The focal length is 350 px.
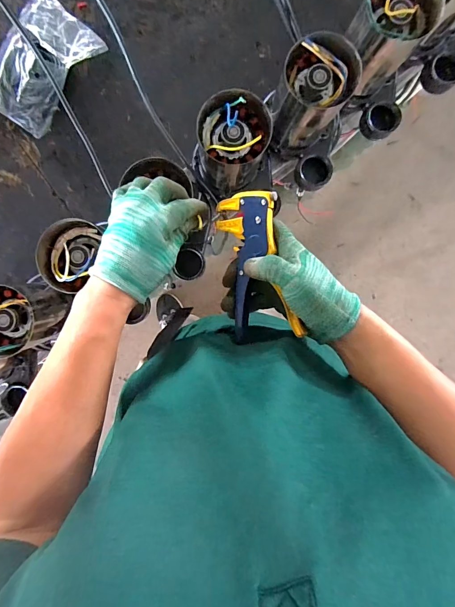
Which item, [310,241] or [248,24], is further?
[310,241]

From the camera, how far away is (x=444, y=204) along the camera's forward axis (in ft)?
4.377

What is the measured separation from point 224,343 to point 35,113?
0.506 metres

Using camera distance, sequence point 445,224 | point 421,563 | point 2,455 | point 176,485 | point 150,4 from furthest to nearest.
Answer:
point 445,224
point 150,4
point 2,455
point 176,485
point 421,563

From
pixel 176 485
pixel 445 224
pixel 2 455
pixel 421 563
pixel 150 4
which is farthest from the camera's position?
pixel 445 224

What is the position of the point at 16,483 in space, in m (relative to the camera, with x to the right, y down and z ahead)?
(-0.185, 0.156, 0.307)

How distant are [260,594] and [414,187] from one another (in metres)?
1.518

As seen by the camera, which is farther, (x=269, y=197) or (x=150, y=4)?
(x=150, y=4)

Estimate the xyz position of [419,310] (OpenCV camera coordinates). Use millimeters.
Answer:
(786, 22, 1492)

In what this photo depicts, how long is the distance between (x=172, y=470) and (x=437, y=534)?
15.8 cm

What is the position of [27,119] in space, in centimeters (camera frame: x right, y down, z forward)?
(-33.9, -31.1, 54.0)

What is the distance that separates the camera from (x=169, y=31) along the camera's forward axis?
21.55 inches

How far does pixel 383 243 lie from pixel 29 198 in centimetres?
125.0

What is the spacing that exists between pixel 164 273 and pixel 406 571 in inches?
11.45

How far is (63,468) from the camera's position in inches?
13.01

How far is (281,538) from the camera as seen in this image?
19.0cm

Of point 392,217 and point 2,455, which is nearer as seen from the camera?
point 2,455

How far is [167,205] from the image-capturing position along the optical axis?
0.358 metres

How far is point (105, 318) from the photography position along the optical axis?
0.345m

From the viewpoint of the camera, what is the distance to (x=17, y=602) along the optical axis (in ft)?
0.683

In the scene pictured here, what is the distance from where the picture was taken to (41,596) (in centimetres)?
19.7

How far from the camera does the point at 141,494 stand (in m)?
0.238

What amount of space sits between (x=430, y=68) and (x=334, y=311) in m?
0.478
